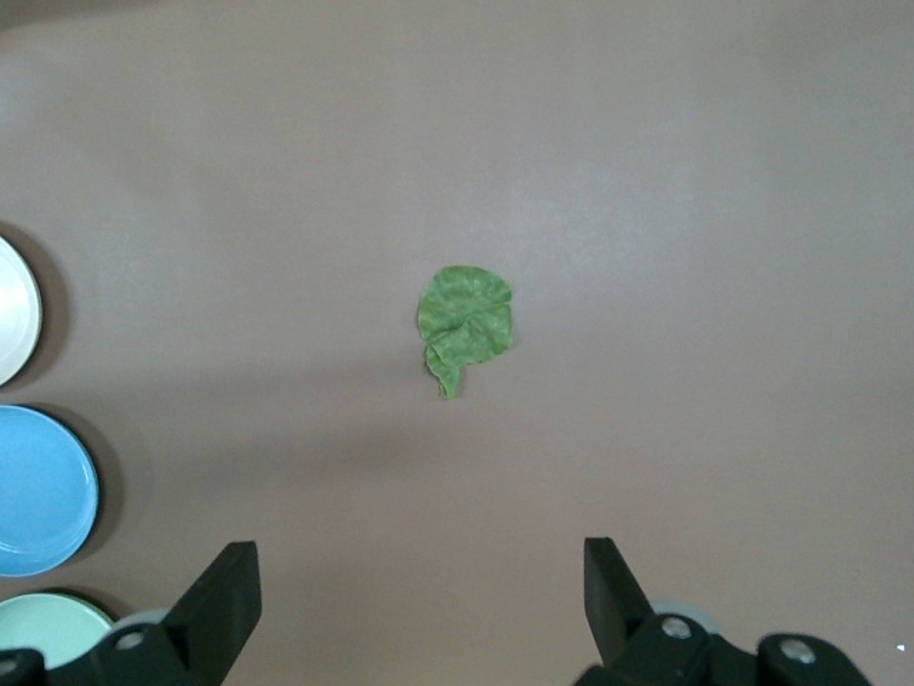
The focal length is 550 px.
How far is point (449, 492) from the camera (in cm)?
63.3
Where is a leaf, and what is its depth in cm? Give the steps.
Position in the image: (464, 306)
Endpoints: (420, 332), (511, 332)
Size in the image = 511 − 420 = 91 px
True size ≈ 10.1 cm
Depth = focal length × true size ÷ size in the image = 550 × 10.1 ÷ 91 = 61.0 cm
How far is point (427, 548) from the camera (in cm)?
64.0
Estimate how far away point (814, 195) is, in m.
0.593
